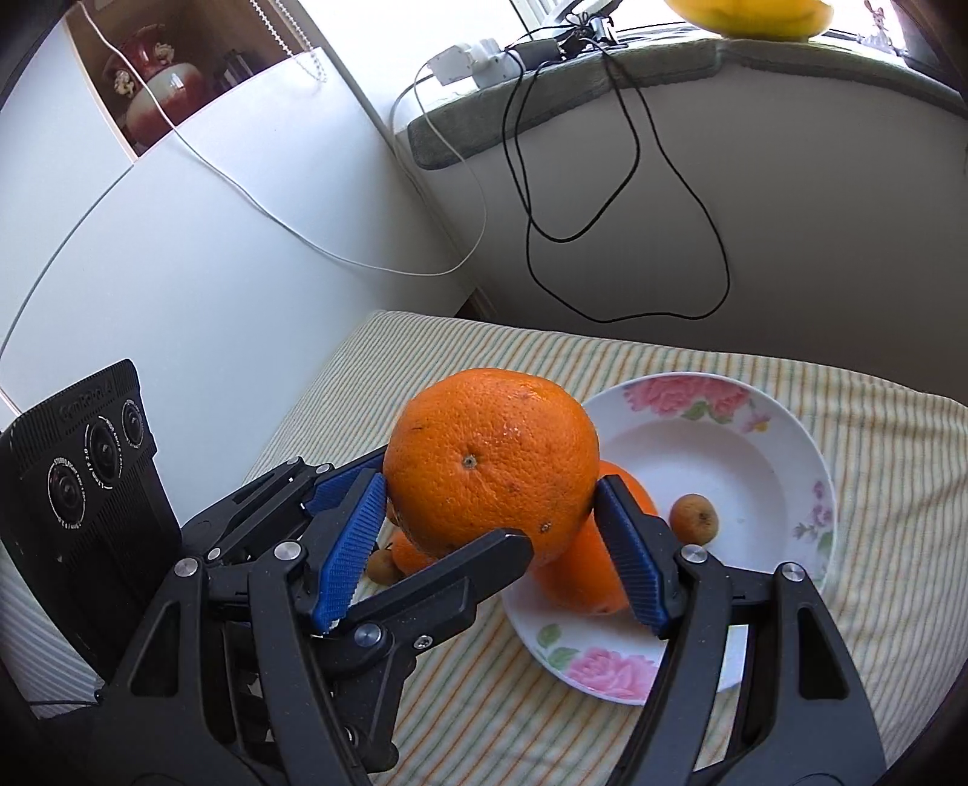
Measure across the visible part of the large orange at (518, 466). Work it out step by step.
True span ~ 6.7 cm
Edge pixels: (384, 457), (597, 472)
Span in pixels = sqrt((597 - 384)**2 + (472 - 457)**2) = 214 px
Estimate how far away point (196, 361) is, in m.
0.344
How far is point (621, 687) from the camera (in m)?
0.113
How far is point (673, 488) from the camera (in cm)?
18.5
